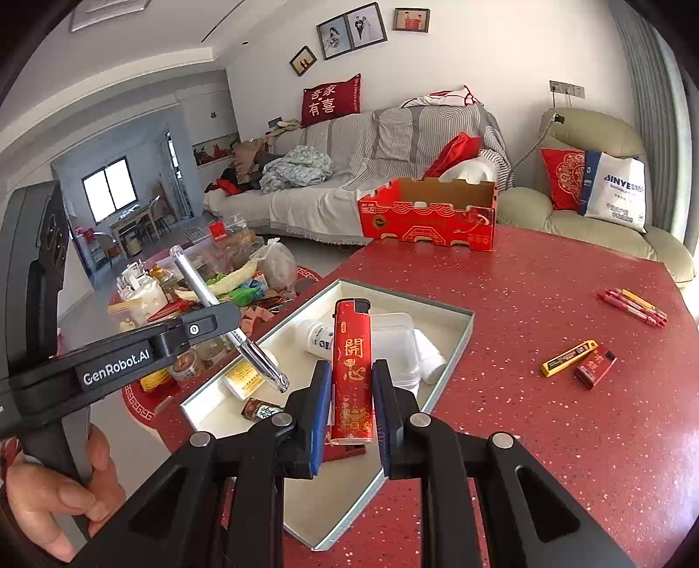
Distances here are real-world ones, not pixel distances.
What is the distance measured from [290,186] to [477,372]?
195.9 centimetres

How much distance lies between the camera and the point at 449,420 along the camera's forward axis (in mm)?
227

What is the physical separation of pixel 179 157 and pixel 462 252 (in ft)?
16.975

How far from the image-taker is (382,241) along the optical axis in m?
0.582

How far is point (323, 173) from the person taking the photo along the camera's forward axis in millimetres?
1866

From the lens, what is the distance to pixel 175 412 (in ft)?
0.879

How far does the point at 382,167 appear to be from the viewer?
5.578 feet

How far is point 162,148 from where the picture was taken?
3.605 metres

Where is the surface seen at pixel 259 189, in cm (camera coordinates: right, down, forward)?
(-83.8, -99.4, 219.2)

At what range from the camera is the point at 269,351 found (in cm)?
29.6

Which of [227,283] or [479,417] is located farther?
[227,283]

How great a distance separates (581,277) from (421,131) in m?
1.546

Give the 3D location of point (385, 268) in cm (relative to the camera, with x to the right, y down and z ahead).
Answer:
(5.9, -5.6, 48.4)

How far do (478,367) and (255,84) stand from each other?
3542 millimetres

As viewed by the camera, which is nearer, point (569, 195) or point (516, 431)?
point (516, 431)

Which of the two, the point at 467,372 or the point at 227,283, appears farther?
the point at 227,283

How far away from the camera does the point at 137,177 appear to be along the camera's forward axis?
11.378 feet

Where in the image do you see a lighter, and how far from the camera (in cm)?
(352, 371), 12.0 cm
